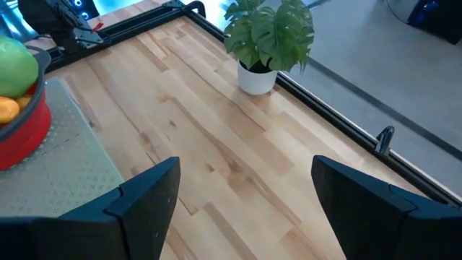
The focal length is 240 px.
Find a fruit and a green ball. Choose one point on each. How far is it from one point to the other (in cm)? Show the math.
Fruit: pixel (10, 109), depth ≈ 27.0 cm
Green ball: pixel (18, 62), depth ≈ 27.5 cm
Gap across the image ≈ 5.6 cm
Depth gap = 27.5 − 27.0 = 0.5 cm
Distance = √(gap across the image² + depth gap²) = √(5.6² + 0.5²) = 5.6 cm
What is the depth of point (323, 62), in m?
1.969
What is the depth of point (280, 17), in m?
0.397
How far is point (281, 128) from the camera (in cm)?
52.5
